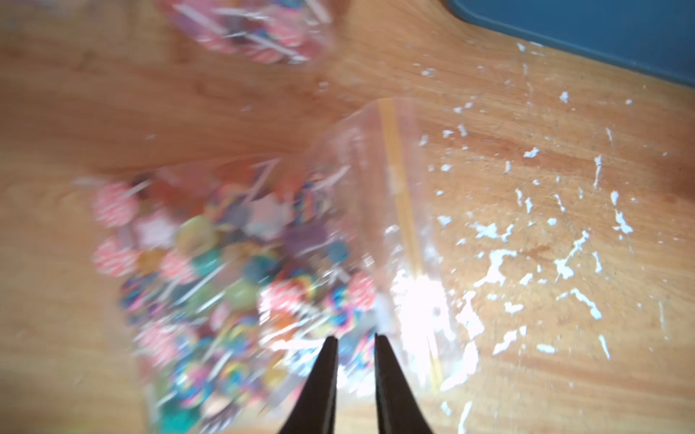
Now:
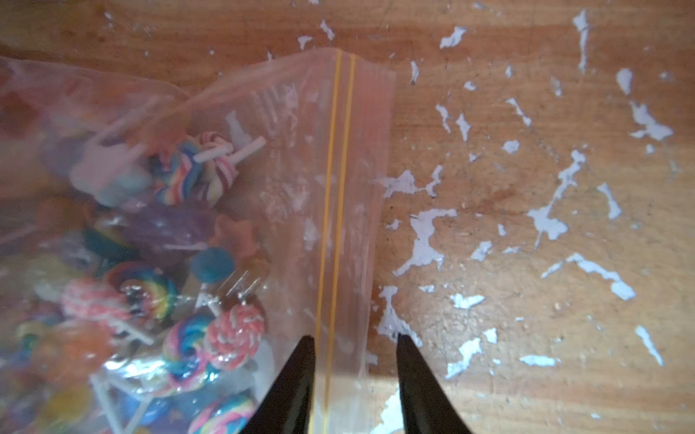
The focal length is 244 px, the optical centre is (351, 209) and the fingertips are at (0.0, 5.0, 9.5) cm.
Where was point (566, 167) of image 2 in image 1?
[578, 239]
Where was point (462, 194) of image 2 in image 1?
[521, 243]
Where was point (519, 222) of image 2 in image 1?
[549, 266]
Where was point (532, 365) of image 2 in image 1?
[542, 351]
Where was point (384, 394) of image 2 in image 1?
[455, 359]
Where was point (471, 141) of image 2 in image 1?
[531, 214]
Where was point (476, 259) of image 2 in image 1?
[522, 283]
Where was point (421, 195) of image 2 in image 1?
[498, 240]
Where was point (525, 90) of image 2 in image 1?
[564, 191]
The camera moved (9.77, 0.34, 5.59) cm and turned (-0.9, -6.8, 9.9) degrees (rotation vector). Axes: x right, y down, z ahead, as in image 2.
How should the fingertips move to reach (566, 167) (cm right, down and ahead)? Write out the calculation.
Match in image 1: (578, 239)
Lens distortion: small
Without the rotation = (578, 239) rotated by (0.9, 6.8, -9.9) degrees = (641, 191)
Disparity in x = 641 - 566 = 75 px
Pixels from centre = 641 - 351 = 290 px
Depth = (focal length * move right - pixels from centre * move ahead) / disparity = (244 * 9.77 - 290 * 5.59) / 75 = (2383.88 - 1621.1) / 75 = 762.78 / 75 = 10.2 cm
Right of the camera = (x - centre x) * depth / focal length = (566 - 351) * 10.2 / 244 = 9.0 cm
Down from the camera = (y - centre y) * depth / focal length = (167 - 209) * 10.2 / 244 = -1.8 cm
From the fingertips = (right, down, depth) - fingertips = (9.0, -1.8, 10.2) - (0.0, 5.0, 9.5) = (9.0, -6.8, 0.7) cm
Would closing now pinch that exact spot? no
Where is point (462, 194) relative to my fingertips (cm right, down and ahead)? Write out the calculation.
Match in image 1: (521, 243)
Lens distortion: small
Without the rotation = (521, 243) rotated by (0.9, 6.8, -9.9) degrees = (571, 207)
Disparity in x = 571 - 462 = 109 px
Pixels from centre = 571 - 351 = 220 px
Depth = (focal length * move right - pixels from centre * move ahead) / disparity = (244 * 9.77 - 220 * 5.59) / 109 = (2383.88 - 1229.8) / 109 = 1154.08 / 109 = 10.6 cm
Right of the camera = (x - centre x) * depth / focal length = (462 - 351) * 10.6 / 244 = 4.8 cm
Down from the camera = (y - centre y) * depth / focal length = (194 - 209) * 10.6 / 244 = -0.7 cm
From the fingertips = (right, down, depth) - fingertips = (4.8, -0.7, 10.6) - (0.0, 5.0, 9.5) = (4.8, -5.7, 1.1) cm
Would closing now pinch that exact spot? no
